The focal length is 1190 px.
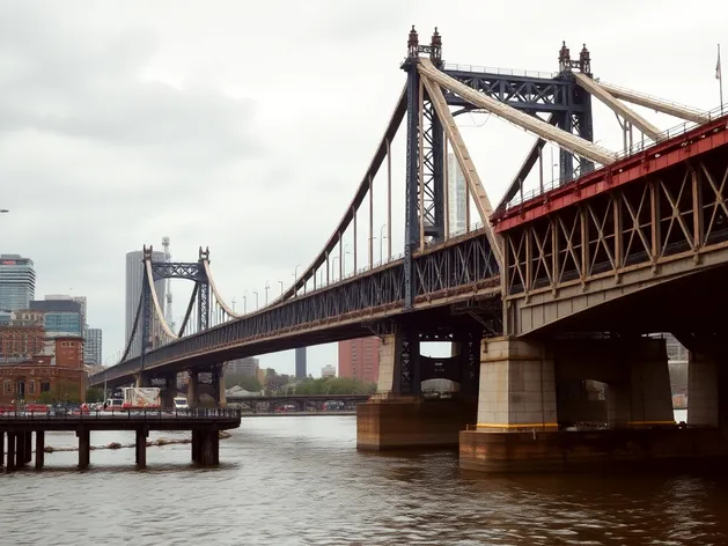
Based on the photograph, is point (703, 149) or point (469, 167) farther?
point (469, 167)

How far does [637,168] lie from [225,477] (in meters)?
28.0

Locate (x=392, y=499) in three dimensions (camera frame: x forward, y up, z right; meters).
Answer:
(49.33, -9.35, 1.20)

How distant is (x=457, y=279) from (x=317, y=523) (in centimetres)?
3710

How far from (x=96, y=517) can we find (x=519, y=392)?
22961 millimetres

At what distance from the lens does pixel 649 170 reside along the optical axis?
155 feet

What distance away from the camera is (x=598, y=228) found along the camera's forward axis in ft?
173

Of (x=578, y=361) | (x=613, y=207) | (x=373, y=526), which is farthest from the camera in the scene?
(x=578, y=361)

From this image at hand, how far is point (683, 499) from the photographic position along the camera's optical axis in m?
45.6

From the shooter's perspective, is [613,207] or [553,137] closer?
[613,207]

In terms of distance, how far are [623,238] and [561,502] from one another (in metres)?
13.0

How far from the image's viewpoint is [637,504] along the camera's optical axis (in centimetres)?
4410

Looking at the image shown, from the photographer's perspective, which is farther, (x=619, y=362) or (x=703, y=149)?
(x=619, y=362)

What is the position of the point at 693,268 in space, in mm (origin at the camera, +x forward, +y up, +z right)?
(44646, 152, 12403)

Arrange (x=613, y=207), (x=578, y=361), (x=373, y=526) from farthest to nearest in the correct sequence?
(x=578, y=361)
(x=613, y=207)
(x=373, y=526)

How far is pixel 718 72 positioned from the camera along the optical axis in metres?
50.6

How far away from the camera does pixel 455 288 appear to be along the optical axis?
249ft

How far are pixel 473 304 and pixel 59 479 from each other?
81.8 feet

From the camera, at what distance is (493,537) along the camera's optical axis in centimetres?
3720

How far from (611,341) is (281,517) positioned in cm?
2540

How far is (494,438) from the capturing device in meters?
56.9

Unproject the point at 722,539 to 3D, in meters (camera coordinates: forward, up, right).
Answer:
(35.74, -8.04, 10.81)

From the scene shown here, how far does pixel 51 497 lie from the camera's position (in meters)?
51.5
